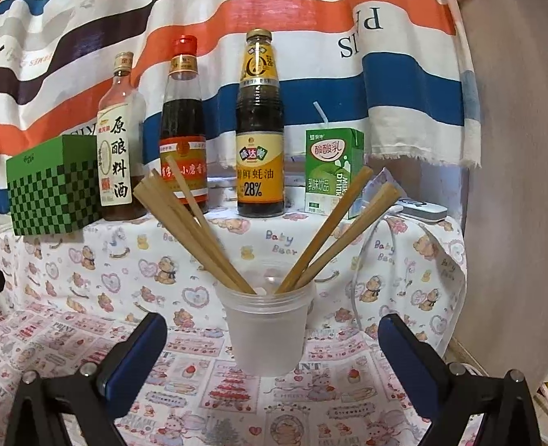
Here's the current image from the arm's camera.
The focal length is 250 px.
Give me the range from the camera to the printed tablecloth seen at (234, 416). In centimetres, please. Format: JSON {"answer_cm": 17.0}
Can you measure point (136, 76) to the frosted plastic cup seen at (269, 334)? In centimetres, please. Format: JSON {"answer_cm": 39.5}
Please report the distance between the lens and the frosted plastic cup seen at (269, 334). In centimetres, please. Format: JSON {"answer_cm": 21.0}
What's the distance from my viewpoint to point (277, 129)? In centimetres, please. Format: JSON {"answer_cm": 27.7}
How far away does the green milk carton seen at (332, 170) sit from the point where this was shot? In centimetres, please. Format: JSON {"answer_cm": 28.9}
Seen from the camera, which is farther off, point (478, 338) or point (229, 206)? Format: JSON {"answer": "point (229, 206)"}
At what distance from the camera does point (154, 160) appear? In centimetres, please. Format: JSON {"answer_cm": 32.4}
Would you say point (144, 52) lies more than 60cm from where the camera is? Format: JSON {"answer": false}
